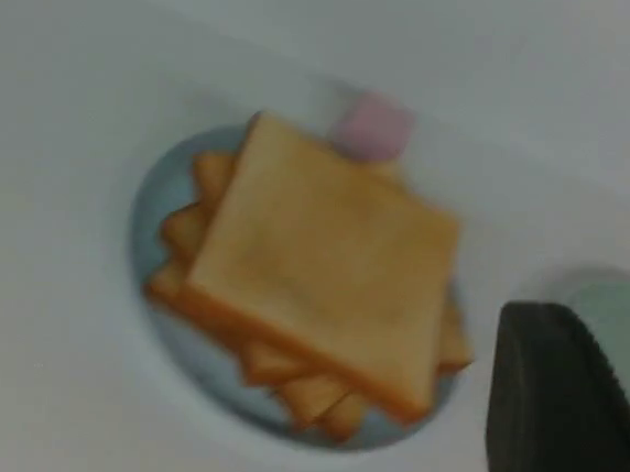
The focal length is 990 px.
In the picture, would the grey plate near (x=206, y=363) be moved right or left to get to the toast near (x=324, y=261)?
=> Right.
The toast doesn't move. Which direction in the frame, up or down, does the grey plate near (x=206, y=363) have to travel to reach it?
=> Up.
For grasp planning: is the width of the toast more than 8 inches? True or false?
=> False.
